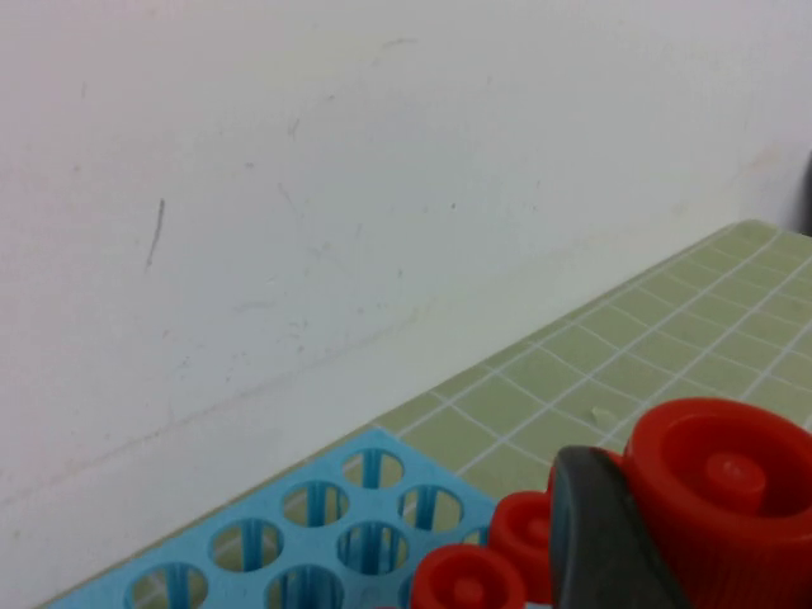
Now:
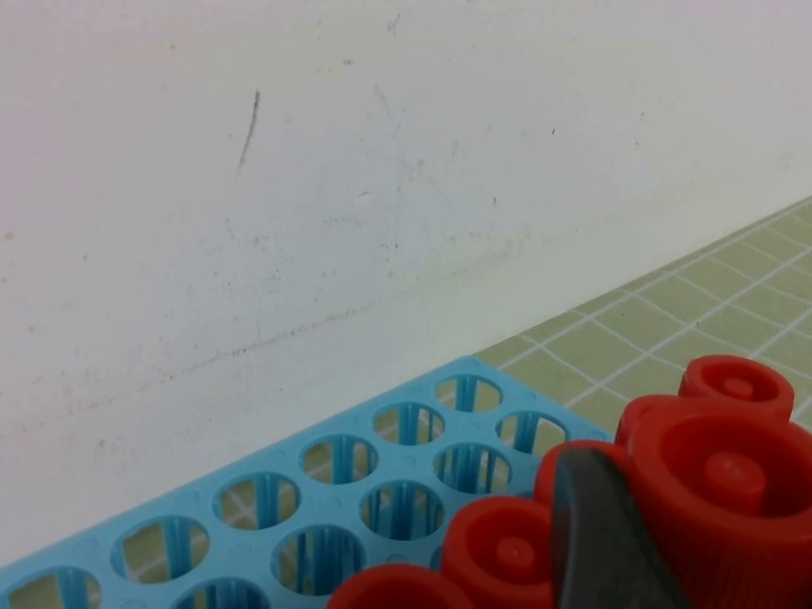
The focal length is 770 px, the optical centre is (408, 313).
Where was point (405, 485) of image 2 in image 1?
[308, 569]
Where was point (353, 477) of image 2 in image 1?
[261, 563]
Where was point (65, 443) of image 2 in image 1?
out of view
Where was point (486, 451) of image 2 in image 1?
[388, 529]
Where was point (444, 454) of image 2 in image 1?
[348, 535]
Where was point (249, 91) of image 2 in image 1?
[154, 199]
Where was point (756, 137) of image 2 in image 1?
[648, 192]
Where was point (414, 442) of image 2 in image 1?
[321, 521]
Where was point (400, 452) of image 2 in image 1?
[305, 534]
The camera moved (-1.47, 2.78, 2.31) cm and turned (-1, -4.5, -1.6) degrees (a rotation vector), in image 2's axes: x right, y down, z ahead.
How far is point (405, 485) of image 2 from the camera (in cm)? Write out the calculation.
In image 1: (308, 569)
Lens distortion: small
Corrected for the turn = (308, 569) rotated by (1, 4.5, 1.6) degrees = (363, 550)
Disparity in y = 550 - 485 = 65 px
Pixels from centre = 550 - 313 = 237 px
Depth = (focal length · move down - pixels from centre · move ahead) / disparity = (770 · 2.78 - 237 · 2.31) / 65 = (2140.6 - 547.47) / 65 = 1593.13 / 65 = 24.5 cm
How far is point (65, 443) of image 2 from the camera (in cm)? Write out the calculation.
In image 1: out of view, so can't triangulate
Depth ≈ 28.2 cm
